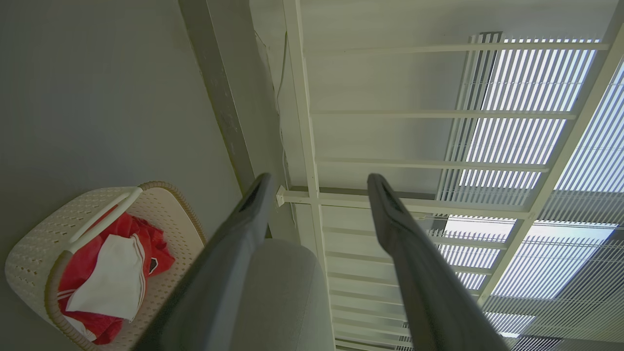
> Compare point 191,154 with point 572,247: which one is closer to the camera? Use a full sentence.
Weighing point 191,154 against point 572,247 for camera distance, the nearer is point 191,154.
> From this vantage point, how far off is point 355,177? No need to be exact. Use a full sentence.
Measured from the camera, point 355,177 is 1162 millimeters away.
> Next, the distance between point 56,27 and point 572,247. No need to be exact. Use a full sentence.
The real-world distance between point 56,27 and point 572,247 is approximately 1886 millimeters.
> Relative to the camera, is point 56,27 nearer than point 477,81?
yes
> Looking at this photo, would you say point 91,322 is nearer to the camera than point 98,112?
yes
